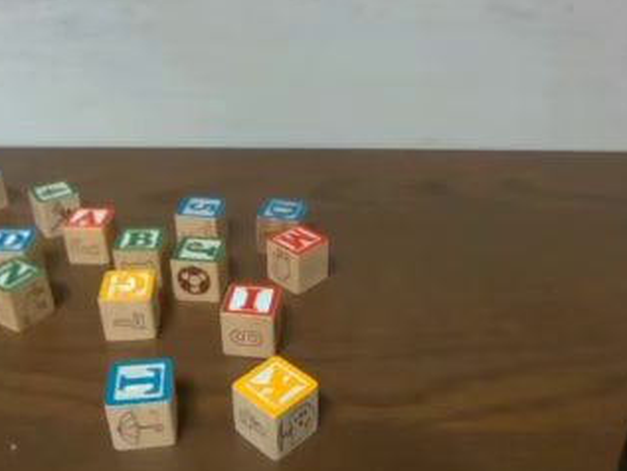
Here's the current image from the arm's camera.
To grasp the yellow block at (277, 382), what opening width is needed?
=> Approximately 2.9 cm.
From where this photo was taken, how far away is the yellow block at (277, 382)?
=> Approximately 30.6 cm.
